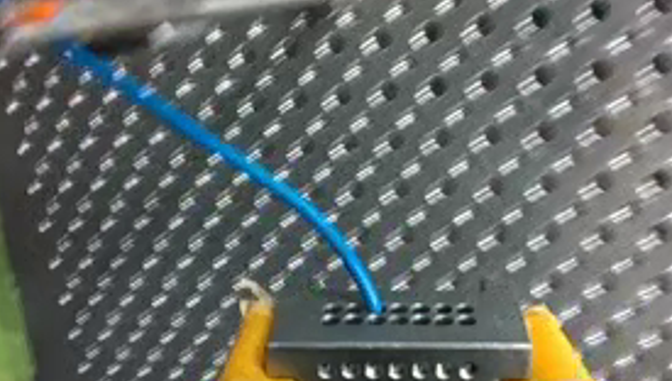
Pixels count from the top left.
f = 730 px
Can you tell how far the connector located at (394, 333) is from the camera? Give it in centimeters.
The camera is 11 centimetres from the connector located at (394, 333).
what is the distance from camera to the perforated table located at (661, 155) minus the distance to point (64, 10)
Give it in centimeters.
11 centimetres, approximately.
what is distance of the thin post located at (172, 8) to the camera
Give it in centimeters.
Its depth is about 18 centimetres.
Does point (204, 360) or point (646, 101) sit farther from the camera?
Farther: point (204, 360)
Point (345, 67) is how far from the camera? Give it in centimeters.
Roughly 29 centimetres.
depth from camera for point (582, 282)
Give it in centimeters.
Looks like 28 centimetres.
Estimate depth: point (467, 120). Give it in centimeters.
Maybe 28 centimetres.
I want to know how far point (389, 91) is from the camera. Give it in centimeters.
Close to 29 centimetres.
